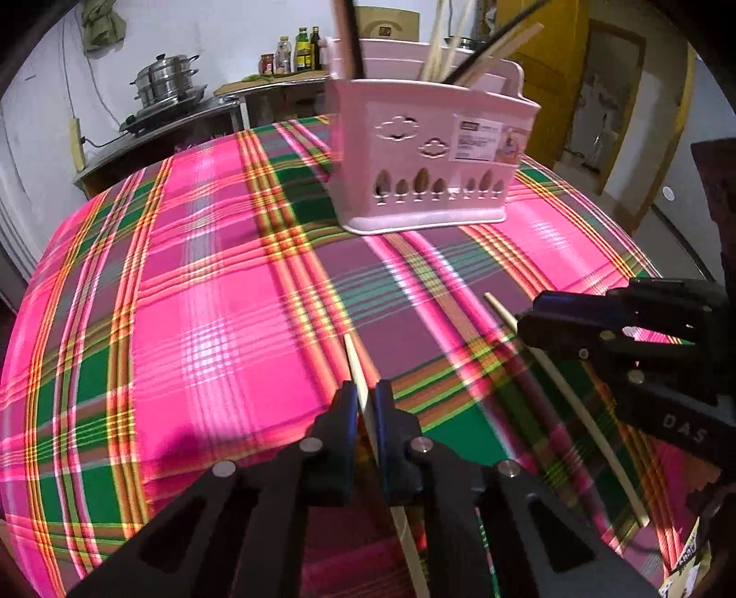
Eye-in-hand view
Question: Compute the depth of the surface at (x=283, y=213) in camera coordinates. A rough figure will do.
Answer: About 21 centimeters from the camera.

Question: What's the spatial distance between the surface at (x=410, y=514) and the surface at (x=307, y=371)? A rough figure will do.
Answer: Roughly 8 centimeters in a straight line.

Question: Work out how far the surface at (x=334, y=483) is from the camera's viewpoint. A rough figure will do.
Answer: The surface at (x=334, y=483) sits about 7 centimeters away.

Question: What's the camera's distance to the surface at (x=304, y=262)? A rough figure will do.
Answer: I'd estimate 18 centimeters.

